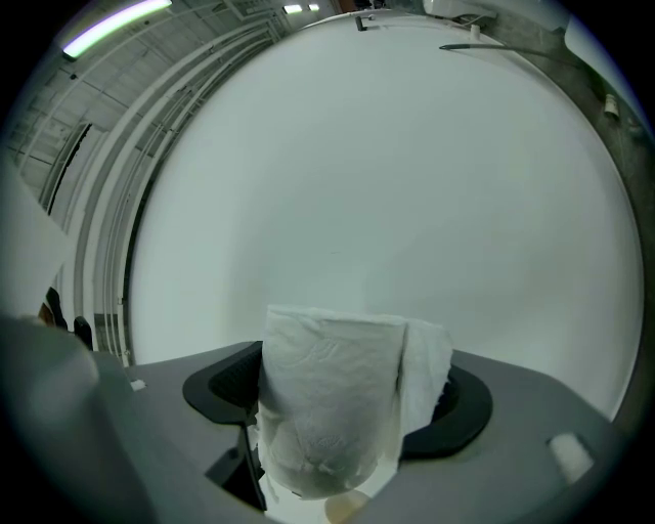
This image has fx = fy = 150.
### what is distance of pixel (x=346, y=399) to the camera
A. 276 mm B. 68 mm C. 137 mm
B. 68 mm

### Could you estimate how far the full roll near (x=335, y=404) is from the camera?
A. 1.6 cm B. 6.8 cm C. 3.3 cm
B. 6.8 cm

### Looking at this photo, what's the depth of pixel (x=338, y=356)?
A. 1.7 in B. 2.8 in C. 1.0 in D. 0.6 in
B. 2.8 in

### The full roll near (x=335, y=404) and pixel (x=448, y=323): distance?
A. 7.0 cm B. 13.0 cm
B. 13.0 cm

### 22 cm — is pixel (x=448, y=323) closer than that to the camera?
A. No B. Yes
B. Yes

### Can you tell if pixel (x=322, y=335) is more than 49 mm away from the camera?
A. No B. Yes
B. Yes

